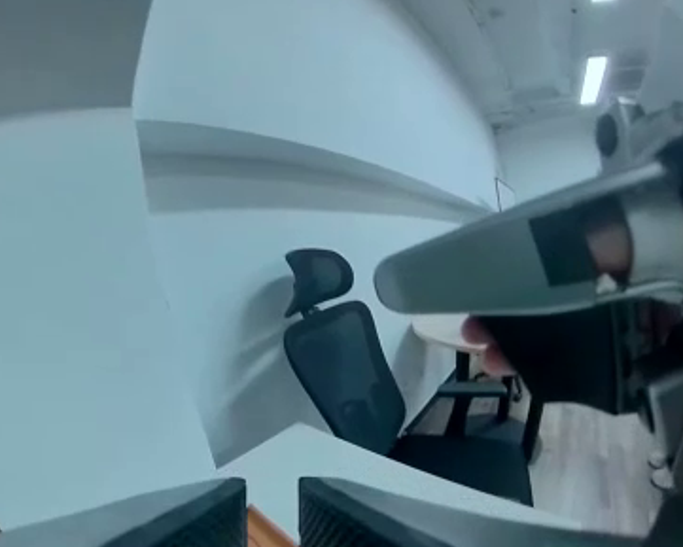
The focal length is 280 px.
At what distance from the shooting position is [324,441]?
54.8cm

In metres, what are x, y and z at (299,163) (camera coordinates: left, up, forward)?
(0.130, 0.375, 0.971)

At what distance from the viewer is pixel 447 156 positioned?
6.468 feet

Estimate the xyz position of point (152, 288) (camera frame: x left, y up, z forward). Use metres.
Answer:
(0.317, -0.013, 0.420)

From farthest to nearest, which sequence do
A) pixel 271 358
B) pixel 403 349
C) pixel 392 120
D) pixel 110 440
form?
pixel 403 349, pixel 392 120, pixel 271 358, pixel 110 440

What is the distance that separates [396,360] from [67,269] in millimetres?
1417

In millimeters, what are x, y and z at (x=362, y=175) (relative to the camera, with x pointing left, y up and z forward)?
(-94, 421, 1257)

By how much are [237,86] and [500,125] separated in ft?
15.317

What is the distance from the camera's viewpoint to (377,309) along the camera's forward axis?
4.401ft

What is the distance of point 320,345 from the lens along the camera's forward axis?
0.769 metres

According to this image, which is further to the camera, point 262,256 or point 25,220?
point 262,256

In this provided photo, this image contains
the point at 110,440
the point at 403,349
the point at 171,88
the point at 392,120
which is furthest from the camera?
the point at 403,349

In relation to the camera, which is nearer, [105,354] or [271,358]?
[105,354]

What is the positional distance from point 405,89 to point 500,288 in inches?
72.08

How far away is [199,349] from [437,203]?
201.3cm

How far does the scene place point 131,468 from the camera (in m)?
0.330

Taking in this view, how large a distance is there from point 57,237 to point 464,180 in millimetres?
2510

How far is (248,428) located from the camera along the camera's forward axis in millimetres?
749

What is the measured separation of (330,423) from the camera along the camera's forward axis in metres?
0.652

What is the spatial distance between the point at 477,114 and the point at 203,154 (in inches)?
143.12

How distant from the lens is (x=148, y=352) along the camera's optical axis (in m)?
0.397

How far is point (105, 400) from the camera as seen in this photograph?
1.065 ft

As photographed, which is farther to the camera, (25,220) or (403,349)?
(403,349)
